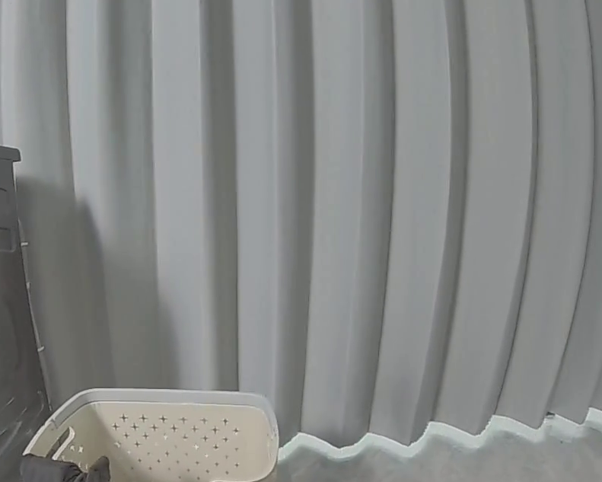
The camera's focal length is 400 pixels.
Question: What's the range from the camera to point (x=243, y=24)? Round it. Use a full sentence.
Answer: Point (x=243, y=24) lies at roughly 36 in from the camera.

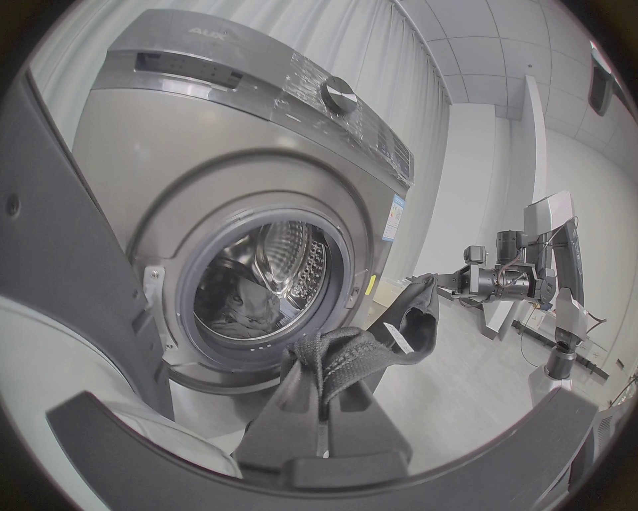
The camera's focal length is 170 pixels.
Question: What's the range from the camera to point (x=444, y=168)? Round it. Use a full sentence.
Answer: Point (x=444, y=168) lies at roughly 77 in from the camera.

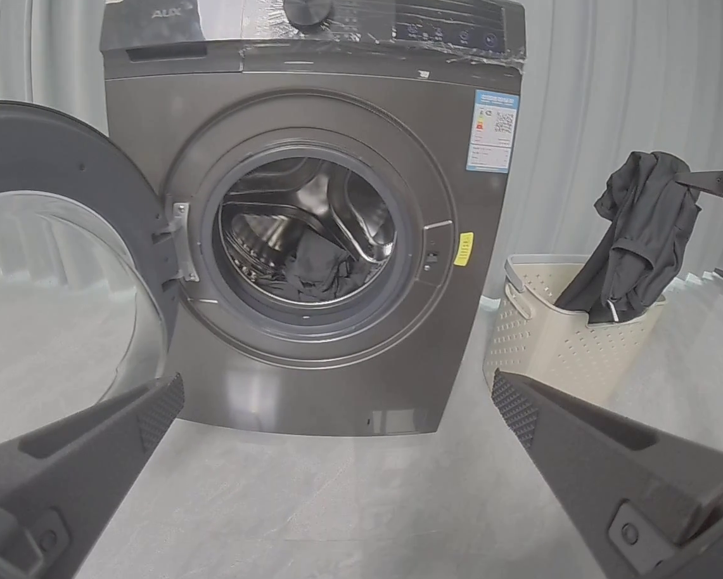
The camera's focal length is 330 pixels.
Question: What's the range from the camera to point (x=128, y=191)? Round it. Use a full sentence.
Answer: Point (x=128, y=191) lies at roughly 13 in from the camera.

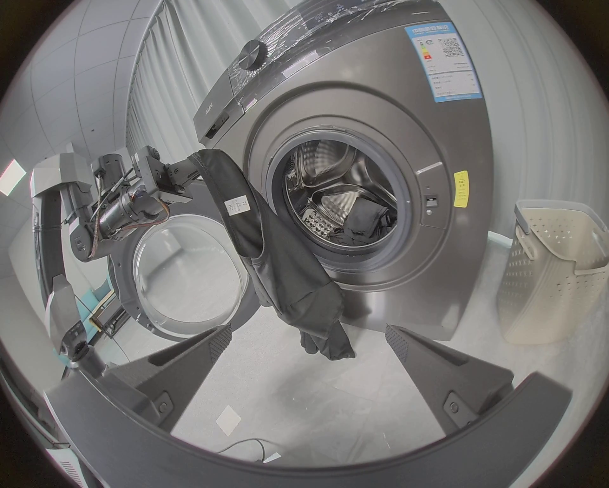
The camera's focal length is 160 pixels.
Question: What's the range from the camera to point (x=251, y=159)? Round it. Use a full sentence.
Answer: Point (x=251, y=159) lies at roughly 14 in from the camera.

